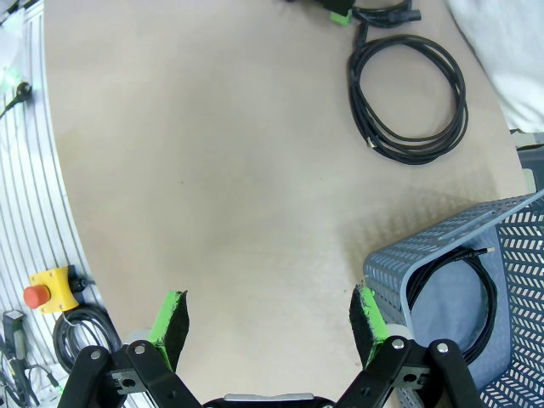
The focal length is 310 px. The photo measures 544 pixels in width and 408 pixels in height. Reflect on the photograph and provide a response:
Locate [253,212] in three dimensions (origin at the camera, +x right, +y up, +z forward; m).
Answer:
(-0.020, -0.003, 0.333)

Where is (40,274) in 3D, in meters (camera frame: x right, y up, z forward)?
(-0.396, -0.110, 0.413)

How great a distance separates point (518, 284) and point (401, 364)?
37.1 centimetres

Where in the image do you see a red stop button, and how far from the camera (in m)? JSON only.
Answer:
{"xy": [36, 294], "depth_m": 0.373}

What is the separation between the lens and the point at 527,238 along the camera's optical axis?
0.279 m

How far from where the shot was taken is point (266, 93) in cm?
33.4

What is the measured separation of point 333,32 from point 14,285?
0.731 meters

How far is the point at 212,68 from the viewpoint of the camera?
13.10 inches

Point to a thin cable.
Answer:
(454, 289)

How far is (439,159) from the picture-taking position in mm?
339

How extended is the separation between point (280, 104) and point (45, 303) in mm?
492

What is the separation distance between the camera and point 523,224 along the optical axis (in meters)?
0.282

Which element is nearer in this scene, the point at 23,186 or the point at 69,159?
the point at 69,159

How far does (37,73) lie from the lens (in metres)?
0.458

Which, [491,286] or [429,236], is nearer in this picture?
[429,236]

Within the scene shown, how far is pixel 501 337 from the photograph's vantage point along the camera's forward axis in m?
0.337

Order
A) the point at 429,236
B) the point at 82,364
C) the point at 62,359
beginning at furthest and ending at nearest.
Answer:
the point at 62,359 > the point at 429,236 > the point at 82,364

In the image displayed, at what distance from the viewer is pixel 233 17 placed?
1.094 ft

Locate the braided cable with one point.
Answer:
(408, 93)

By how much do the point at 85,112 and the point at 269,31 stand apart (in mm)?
254
